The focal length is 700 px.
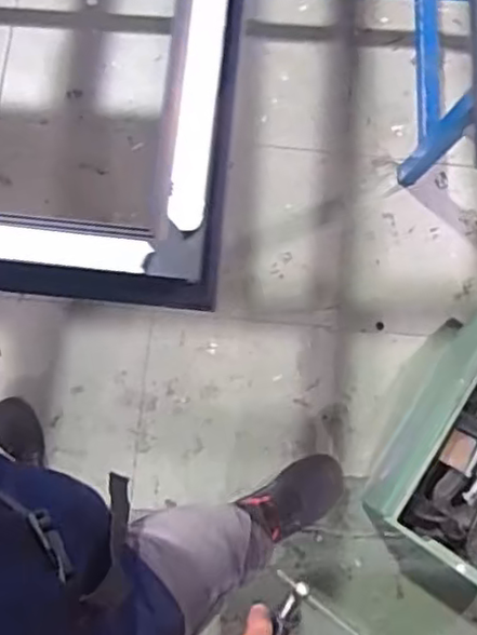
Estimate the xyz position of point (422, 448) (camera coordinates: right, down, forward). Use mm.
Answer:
(322, 223, 1275)

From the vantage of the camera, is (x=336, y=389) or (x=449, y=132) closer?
(x=449, y=132)

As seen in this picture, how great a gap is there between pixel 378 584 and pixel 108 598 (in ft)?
3.499

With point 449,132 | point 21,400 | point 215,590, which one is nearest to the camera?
point 215,590

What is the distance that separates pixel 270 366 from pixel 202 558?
70.6 centimetres

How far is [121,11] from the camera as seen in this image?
1567mm

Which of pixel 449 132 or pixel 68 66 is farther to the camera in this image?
pixel 68 66

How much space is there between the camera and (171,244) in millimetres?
662

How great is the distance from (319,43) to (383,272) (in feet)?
1.833

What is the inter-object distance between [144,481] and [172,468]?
0.060m

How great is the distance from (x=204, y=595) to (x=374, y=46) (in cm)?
126.4

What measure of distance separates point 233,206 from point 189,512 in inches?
29.99

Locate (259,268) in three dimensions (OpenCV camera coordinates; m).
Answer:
(0.044, -0.113, 1.528)

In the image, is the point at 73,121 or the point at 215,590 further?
the point at 73,121

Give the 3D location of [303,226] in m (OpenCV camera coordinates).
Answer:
(0.144, -0.209, 1.550)

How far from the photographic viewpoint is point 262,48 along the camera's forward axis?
155.9cm

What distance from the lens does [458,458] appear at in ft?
4.466

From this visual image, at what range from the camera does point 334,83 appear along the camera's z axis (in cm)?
158.3

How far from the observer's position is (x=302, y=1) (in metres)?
1.572

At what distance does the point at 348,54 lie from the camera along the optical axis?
158.6 cm

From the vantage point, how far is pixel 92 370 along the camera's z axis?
4.848 ft

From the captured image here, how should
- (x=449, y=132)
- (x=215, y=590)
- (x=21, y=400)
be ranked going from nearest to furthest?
1. (x=215, y=590)
2. (x=449, y=132)
3. (x=21, y=400)

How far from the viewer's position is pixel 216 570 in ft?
2.850
